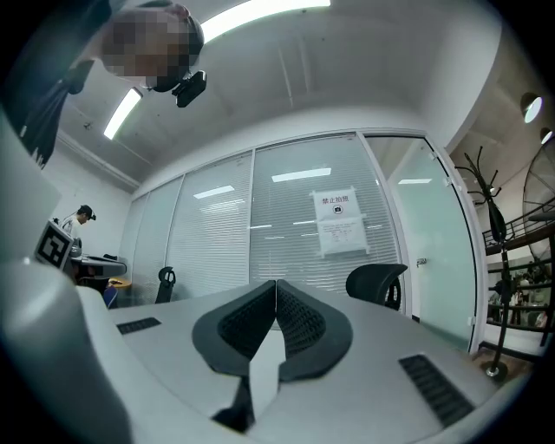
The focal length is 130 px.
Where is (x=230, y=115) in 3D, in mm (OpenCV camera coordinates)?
(-816, -1721, 1837)

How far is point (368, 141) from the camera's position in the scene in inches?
40.42

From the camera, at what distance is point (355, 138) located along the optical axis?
1.050m

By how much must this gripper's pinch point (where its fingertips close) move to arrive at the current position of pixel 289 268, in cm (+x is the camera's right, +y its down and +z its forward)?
(7.9, 28.6, 72.6)

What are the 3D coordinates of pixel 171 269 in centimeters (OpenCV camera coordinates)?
(-92.4, 45.2, 90.9)

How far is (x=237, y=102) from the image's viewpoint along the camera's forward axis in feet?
5.467

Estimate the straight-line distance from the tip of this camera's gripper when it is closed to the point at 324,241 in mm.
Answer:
791

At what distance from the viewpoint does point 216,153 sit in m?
1.473

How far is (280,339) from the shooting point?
581mm

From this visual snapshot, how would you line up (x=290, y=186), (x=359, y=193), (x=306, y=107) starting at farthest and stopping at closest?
(x=306, y=107) > (x=290, y=186) > (x=359, y=193)

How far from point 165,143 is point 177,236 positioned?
7.956 ft

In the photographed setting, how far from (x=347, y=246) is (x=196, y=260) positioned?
1.224m

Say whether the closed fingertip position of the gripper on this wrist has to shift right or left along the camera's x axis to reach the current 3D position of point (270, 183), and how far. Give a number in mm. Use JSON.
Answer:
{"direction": "left", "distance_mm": 55}

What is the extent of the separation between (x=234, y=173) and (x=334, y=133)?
1070 millimetres

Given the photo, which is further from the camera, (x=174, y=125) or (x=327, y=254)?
(x=174, y=125)

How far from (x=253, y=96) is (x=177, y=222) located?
209.8 cm

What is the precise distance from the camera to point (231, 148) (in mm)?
1423

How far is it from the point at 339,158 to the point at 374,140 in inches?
19.07

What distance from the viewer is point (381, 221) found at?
2.521 feet

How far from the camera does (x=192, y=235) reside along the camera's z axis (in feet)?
3.765

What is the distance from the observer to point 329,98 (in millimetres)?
1345

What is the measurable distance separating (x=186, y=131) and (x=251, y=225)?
2526 millimetres

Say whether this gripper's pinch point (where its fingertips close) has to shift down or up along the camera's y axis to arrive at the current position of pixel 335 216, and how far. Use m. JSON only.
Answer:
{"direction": "up", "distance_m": 0.058}

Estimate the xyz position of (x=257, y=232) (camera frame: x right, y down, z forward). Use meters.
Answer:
(-0.152, 0.118, 0.973)

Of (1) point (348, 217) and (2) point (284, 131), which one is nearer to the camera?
(1) point (348, 217)

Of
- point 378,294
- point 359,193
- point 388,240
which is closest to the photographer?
point 378,294

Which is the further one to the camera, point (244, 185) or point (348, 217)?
point (244, 185)
